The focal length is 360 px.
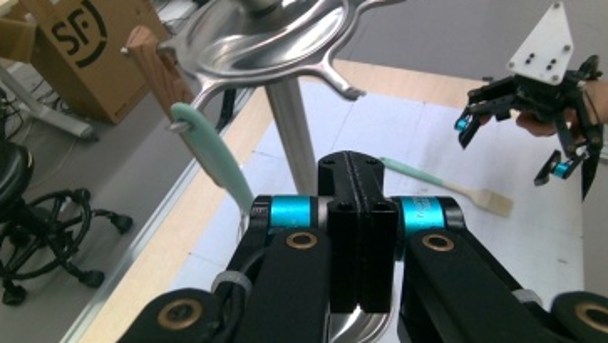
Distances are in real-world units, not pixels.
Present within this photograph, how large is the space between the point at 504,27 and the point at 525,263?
1.61 meters

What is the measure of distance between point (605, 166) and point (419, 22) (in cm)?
104.1

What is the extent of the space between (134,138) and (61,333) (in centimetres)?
80.5

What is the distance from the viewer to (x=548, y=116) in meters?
0.40

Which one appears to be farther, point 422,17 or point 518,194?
point 422,17

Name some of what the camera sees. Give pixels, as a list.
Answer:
- wooden handle [153,66]

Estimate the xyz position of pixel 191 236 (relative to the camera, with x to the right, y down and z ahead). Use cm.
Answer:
(-17.1, 9.9, 55.9)

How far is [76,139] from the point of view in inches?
65.70

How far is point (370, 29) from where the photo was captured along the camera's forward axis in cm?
182.2

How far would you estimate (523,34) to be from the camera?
1637 mm

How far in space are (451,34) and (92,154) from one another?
1.73m

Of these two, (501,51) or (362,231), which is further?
(501,51)

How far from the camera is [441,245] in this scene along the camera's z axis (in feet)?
0.24

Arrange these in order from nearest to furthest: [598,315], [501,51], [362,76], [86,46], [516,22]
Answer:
[598,315], [362,76], [86,46], [501,51], [516,22]

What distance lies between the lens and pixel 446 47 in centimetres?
166.0

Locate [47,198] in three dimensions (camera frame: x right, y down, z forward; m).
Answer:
(-0.911, 0.095, 1.305)

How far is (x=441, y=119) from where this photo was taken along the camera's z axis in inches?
24.40

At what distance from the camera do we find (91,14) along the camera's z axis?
1443mm
